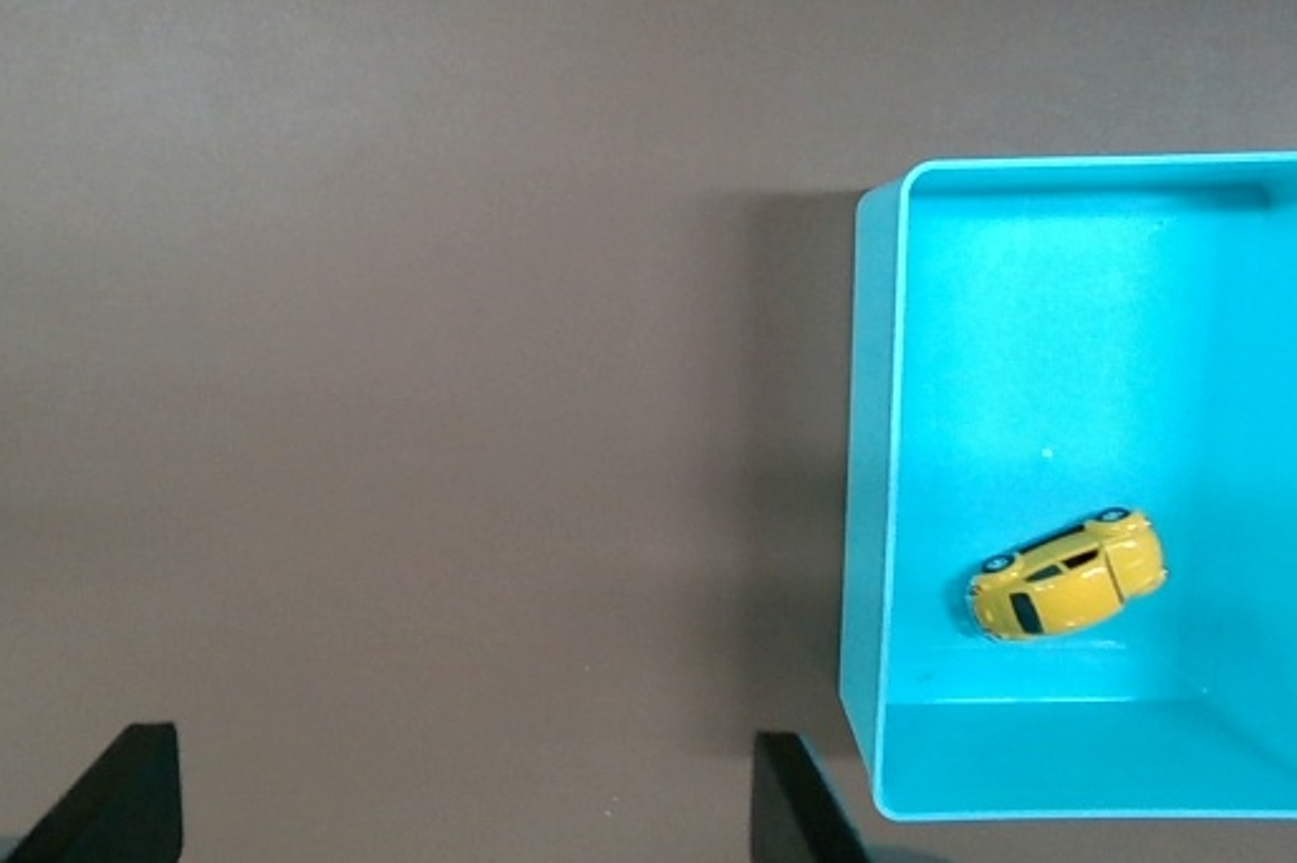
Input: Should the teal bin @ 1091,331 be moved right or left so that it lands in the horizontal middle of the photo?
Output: Left.
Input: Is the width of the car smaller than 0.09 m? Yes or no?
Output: Yes.
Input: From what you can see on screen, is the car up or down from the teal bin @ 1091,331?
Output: Down.
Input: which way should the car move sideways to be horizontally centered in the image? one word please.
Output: Left.
